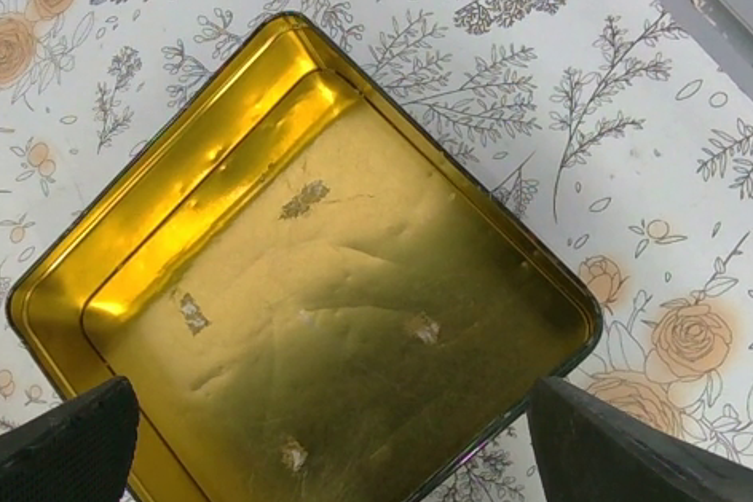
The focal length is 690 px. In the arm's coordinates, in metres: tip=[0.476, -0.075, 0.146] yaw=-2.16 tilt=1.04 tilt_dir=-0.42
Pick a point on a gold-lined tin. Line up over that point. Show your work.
Gold-lined tin: at (329, 309)
Spot straight below the gripper: (432, 402)
Error right in the picture ≈ -0.042 m
Error up in the picture ≈ 0.039 m
Picture right, in the arm's axes = (cos(yaw), sin(yaw)) = (cos(-2.16), sin(-2.16)) = (-0.556, -0.831)
Picture up, in the arm's axes = (-sin(yaw), cos(yaw)) = (0.831, -0.556)
Move = error right × picture right + error up × picture up = -0.042 × (-0.556, -0.831) + 0.039 × (0.831, -0.556) = (0.056, 0.013) m
Goal = tip + move = (0.476, -0.075) + (0.056, 0.013) = (0.532, -0.062) m
Distance to move = √(0.056² + 0.013²) = 0.057 m
Already lined up (within 0.02 m)? 0.057 ≥ 0.02, so no
